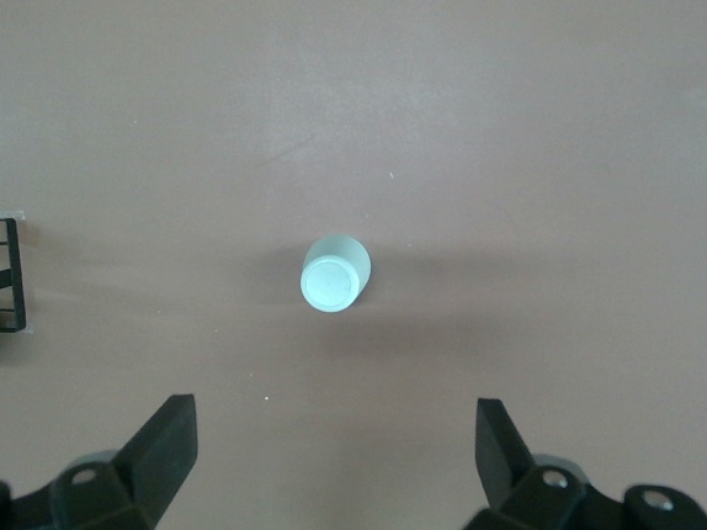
- you're the gripper. is the light blue cup at (335, 276) less than 25 inches from your fingertips? (Y/N)
- Y
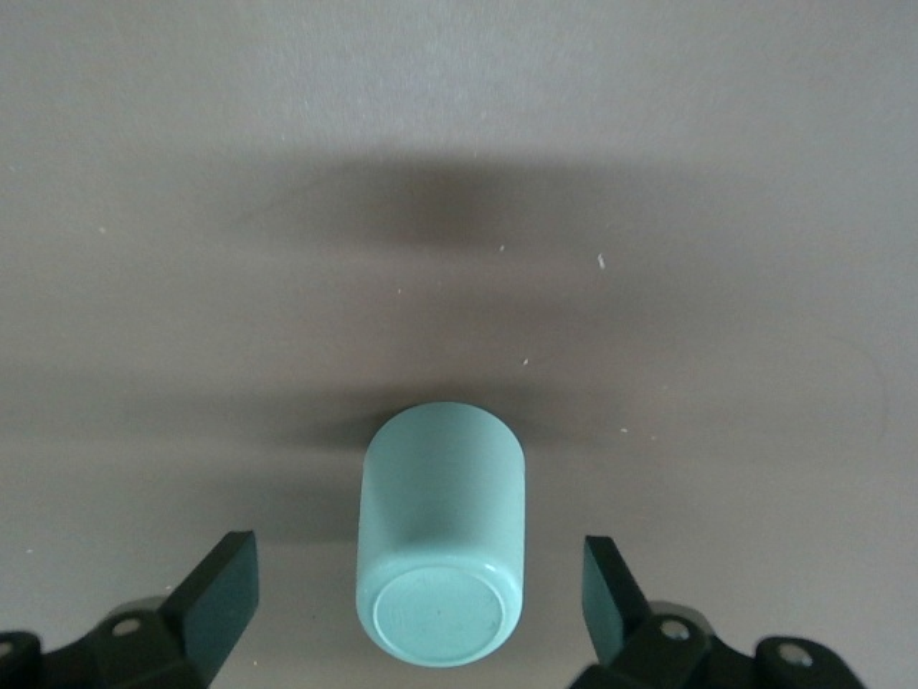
- you're the gripper. is the light blue cup at (441, 537) less than 1.6 inches from your fingertips? (Y/N)
- Y
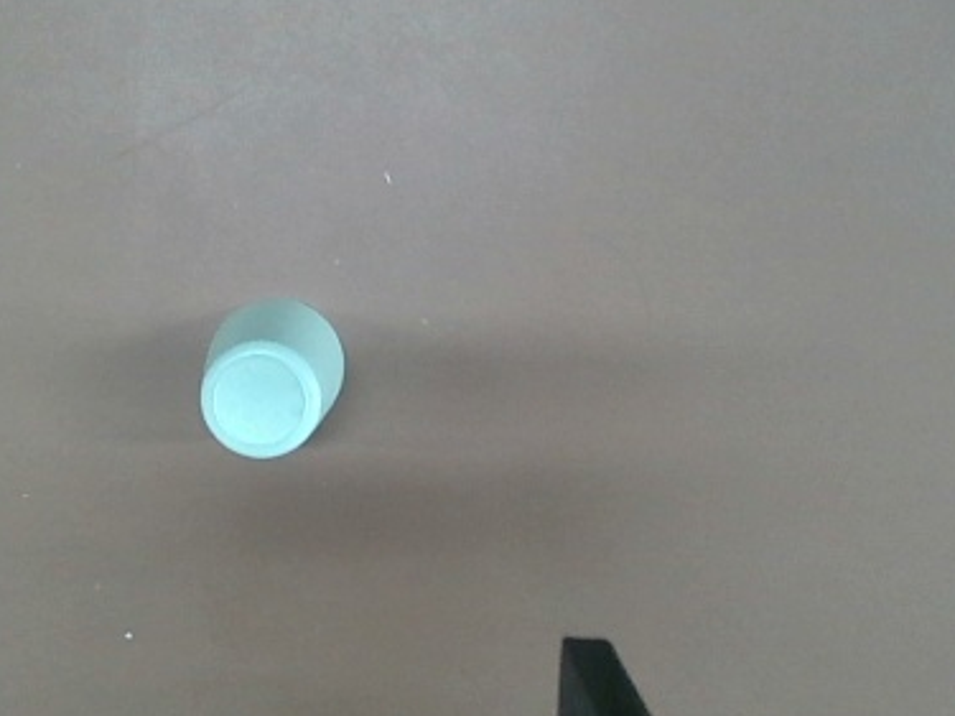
- you're the gripper. is the light blue cup at (273, 375) less than 7 inches from your fingertips? (Y/N)
- N
